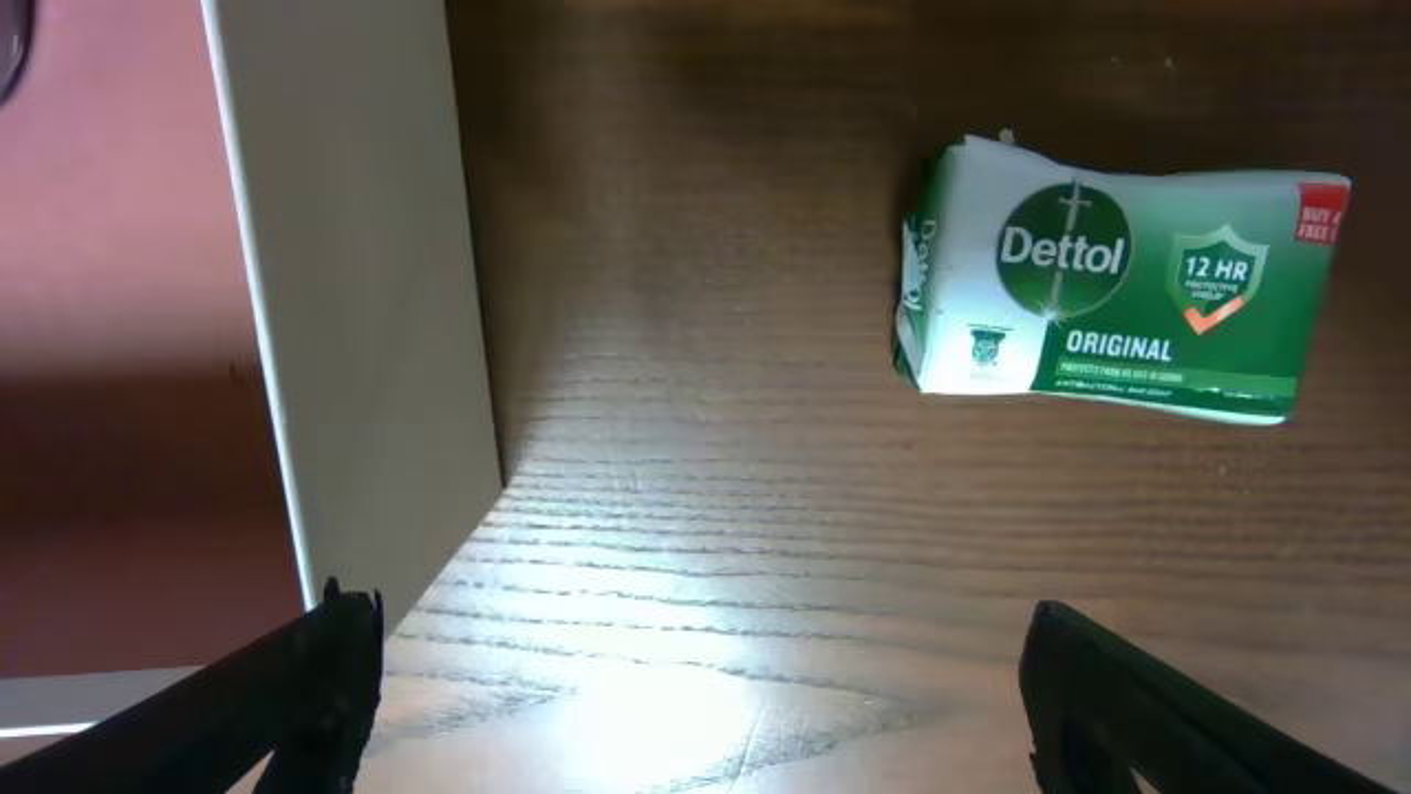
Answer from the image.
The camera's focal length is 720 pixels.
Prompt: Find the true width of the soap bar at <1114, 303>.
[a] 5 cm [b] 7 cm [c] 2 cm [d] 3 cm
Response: a

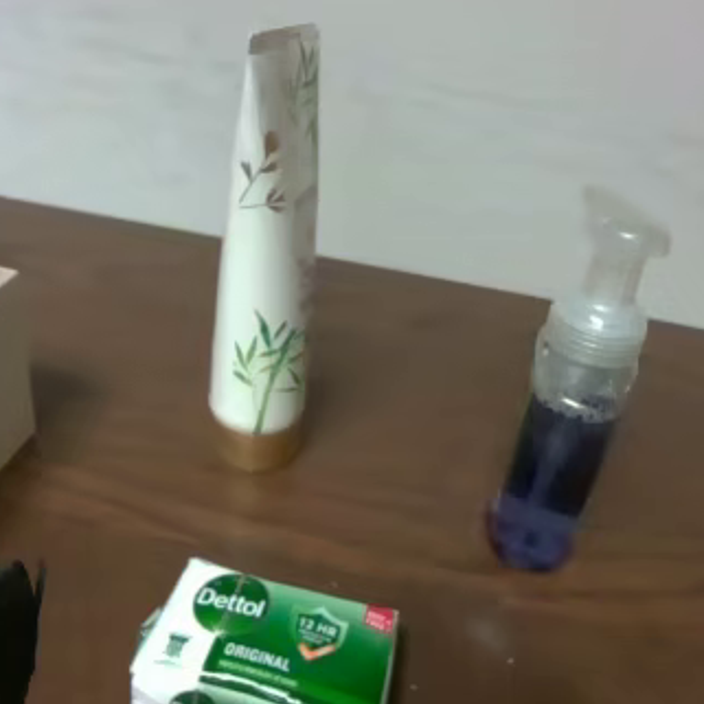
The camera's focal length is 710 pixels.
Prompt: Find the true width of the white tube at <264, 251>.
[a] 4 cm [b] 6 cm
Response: a

